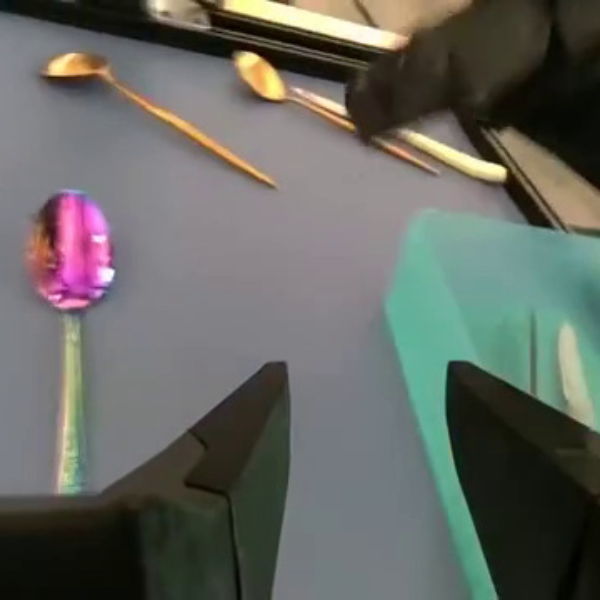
What's the remaining forward stroke to the purple spoon near (69,250)?
0.168m

How far is the purple spoon near (69,250) displaced sideways from the gripper fingers?
left by 0.134m

